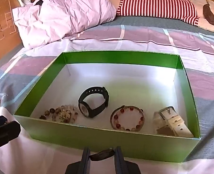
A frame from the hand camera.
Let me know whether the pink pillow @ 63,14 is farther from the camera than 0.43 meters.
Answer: yes
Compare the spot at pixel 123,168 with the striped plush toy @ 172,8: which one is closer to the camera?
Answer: the spot at pixel 123,168
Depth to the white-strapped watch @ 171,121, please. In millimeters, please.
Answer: 176 millimeters
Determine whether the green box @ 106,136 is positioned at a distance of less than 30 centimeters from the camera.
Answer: yes
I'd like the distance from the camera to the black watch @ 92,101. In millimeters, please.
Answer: 305 millimeters
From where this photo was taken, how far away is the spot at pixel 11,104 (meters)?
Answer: 0.337 meters
